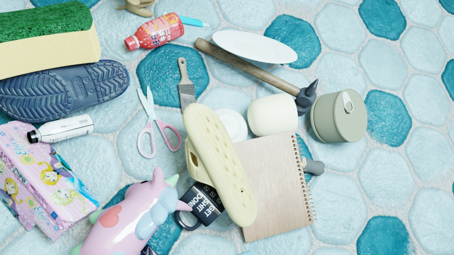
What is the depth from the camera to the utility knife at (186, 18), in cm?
82.1
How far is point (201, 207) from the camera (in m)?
0.632
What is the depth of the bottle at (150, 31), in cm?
76.0
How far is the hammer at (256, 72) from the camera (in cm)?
78.5
